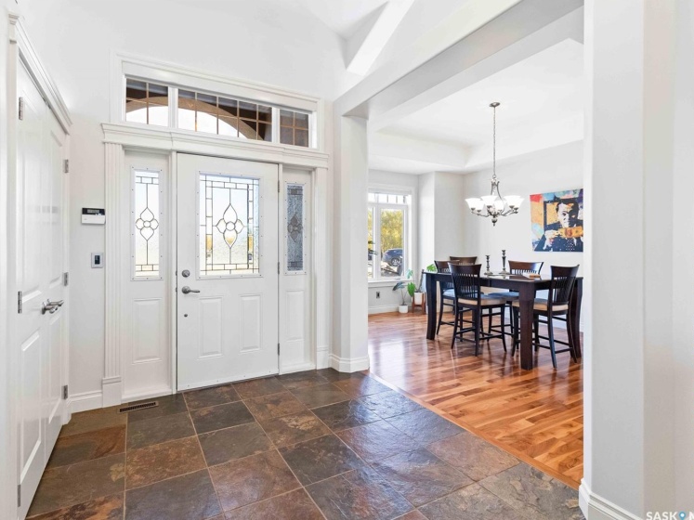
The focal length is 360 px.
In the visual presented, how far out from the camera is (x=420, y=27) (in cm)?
303

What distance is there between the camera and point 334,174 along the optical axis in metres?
3.68

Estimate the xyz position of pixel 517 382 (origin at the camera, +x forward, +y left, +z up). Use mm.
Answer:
(3483, -1601, -1153)

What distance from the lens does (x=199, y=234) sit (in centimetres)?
309

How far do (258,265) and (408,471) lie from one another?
2139mm

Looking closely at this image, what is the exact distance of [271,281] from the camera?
3.46 meters

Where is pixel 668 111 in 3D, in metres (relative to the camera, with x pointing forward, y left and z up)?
(1.50, -1.27, 0.59)

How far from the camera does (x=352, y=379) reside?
3.41m

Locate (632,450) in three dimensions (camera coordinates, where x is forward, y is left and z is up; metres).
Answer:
(1.56, -1.18, -0.80)

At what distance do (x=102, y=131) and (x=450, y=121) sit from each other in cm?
445

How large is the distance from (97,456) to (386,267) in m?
5.77

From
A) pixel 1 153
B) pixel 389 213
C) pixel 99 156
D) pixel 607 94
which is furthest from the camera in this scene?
pixel 389 213

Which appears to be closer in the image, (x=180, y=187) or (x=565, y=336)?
(x=180, y=187)

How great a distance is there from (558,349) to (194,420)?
4.19m

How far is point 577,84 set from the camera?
4.21 m

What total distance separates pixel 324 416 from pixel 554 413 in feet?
5.73

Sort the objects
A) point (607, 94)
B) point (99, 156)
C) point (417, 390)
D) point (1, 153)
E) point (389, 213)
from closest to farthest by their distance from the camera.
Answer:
point (1, 153) < point (607, 94) < point (99, 156) < point (417, 390) < point (389, 213)

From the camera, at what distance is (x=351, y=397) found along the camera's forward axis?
2989 mm

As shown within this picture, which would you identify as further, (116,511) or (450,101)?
(450,101)

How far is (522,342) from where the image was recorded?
3911mm

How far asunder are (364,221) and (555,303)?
234cm

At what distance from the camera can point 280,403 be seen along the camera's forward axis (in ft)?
9.41

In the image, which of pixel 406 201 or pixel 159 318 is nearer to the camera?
pixel 159 318
